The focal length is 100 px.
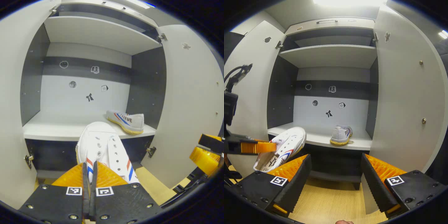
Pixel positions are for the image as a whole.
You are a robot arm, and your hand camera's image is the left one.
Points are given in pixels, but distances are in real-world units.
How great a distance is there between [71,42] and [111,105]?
0.311m

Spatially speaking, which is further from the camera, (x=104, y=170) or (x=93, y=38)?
(x=93, y=38)

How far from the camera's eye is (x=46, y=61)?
8.95 inches

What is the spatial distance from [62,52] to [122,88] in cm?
26.7

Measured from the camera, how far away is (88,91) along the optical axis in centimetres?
32.8

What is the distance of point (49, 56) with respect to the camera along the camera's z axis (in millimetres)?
226

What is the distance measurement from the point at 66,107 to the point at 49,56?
21.0 centimetres

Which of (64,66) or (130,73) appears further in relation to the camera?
(130,73)

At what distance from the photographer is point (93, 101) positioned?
348mm

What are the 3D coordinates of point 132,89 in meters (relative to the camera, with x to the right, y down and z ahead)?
(0.084, -0.098, 0.379)

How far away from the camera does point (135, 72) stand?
0.357 metres

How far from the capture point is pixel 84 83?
0.314m

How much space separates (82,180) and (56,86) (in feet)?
0.993

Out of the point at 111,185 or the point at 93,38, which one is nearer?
the point at 111,185

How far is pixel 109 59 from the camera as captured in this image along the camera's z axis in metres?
0.330

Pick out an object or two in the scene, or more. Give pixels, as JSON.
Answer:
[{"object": "shoe cabinet", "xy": [64, 125]}]

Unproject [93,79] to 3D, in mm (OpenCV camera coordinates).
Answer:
(-62, -128, 322)

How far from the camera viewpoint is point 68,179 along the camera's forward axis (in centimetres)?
7.3
